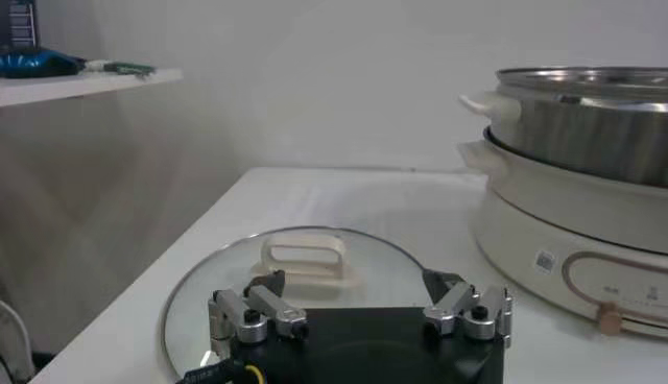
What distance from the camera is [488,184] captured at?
1.320ft

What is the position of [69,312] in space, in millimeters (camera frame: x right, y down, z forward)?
(-809, 353, 1024)

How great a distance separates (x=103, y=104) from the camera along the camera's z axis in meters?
0.757

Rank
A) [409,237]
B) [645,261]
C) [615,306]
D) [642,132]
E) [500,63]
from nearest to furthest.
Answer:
[642,132]
[645,261]
[615,306]
[409,237]
[500,63]

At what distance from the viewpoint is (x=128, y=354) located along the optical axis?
0.988 ft

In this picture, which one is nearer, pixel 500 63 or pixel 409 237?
pixel 409 237

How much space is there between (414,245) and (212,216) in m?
0.317

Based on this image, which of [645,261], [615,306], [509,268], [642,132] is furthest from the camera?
[509,268]

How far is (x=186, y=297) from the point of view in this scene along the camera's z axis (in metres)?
0.366

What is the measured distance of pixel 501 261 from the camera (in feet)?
1.265

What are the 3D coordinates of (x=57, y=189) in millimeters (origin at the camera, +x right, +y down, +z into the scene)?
(-704, -15, 855)

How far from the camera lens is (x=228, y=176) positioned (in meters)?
0.790

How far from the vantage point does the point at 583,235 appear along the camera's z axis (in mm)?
304

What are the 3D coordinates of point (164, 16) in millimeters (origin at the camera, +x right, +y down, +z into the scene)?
(-343, -354, 673)

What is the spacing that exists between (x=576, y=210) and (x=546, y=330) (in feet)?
0.389

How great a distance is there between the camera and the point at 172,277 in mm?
404

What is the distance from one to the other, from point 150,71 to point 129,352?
40.8 cm

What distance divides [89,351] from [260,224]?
258mm

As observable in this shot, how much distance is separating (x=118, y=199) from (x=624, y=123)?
3.169 ft

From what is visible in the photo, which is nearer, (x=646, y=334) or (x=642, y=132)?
(x=642, y=132)

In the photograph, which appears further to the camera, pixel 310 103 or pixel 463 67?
pixel 310 103

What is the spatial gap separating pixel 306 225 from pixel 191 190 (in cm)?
43.4

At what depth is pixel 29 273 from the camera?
3.212 ft
